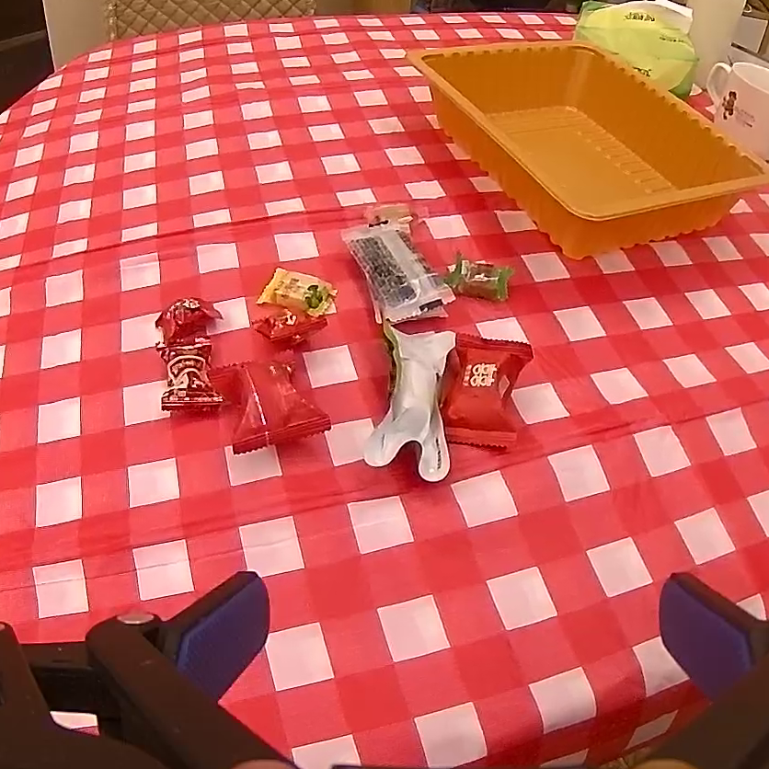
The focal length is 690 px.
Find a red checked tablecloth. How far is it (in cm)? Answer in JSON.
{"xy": [483, 530], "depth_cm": 34.6}
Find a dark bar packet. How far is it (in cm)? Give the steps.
Pixel: (395, 272)
Edges: (366, 281), (421, 256)
Size in the image = sqrt((421 - 366)^2 + (281 - 256)^2) = 60 px
Real size ≈ 3.9 cm
Distance from the camera = focal length * real size / size in the image = 690 * 3.9 / 60 = 44.9 cm
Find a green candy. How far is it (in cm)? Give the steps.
Pixel: (483, 277)
Edges: (446, 272), (508, 288)
Size in the image = sqrt((508 - 446)^2 + (288 - 272)^2) = 64 px
Real size ≈ 4.2 cm
Distance from the camera = focal length * real size / size in the image = 690 * 4.2 / 64 = 45.3 cm
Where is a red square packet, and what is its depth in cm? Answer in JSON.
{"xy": [483, 389], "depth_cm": 37.1}
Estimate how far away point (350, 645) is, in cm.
30.1
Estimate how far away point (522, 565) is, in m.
0.34
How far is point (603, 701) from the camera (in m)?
0.30
